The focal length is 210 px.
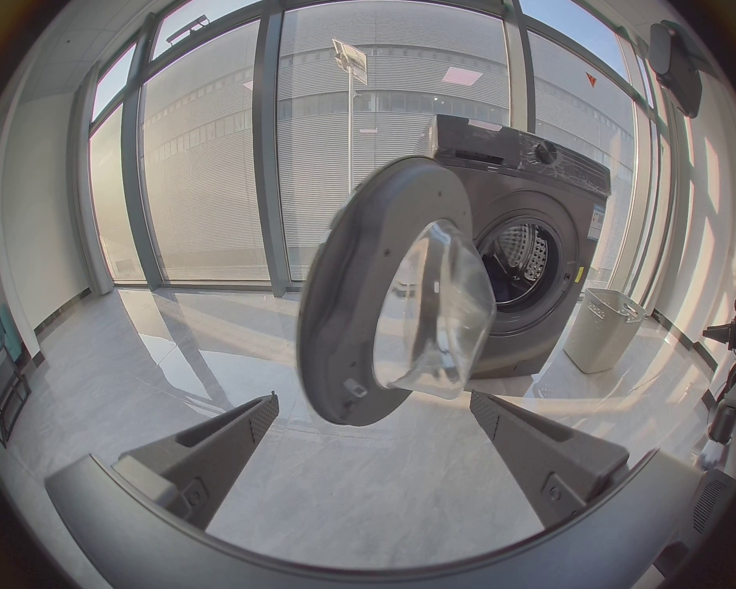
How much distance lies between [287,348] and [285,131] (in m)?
1.205

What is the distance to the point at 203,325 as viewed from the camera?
1.016 m

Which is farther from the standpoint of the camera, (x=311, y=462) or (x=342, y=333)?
(x=311, y=462)

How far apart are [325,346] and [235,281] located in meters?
1.605

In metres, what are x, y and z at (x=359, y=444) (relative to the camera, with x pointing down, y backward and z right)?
(0.445, -0.526, -0.025)

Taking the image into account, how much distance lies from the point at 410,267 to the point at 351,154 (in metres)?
1.097

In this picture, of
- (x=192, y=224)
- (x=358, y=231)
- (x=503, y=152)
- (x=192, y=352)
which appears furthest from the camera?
(x=192, y=224)

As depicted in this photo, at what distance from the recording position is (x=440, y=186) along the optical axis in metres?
0.234

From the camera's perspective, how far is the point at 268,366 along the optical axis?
790mm

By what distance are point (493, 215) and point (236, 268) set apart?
1.628 meters

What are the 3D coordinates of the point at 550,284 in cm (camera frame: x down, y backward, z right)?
(-3.2, -51.2, 57.5)

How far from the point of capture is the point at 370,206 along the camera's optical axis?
0.172 m

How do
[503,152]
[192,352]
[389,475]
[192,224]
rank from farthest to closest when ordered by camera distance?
[192,224] → [192,352] → [389,475] → [503,152]

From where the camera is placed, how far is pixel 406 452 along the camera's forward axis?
0.500m

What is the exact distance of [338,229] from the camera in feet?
0.550

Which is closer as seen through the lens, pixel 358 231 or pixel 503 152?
pixel 358 231

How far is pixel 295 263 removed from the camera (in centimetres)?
135.9

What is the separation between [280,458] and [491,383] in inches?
31.09

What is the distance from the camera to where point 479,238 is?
0.477 meters

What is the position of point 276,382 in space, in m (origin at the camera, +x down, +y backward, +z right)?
(0.340, -0.720, -0.357)

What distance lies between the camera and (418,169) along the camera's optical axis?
199 mm

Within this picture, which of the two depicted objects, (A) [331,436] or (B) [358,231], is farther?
(A) [331,436]

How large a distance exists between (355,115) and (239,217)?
96.0cm
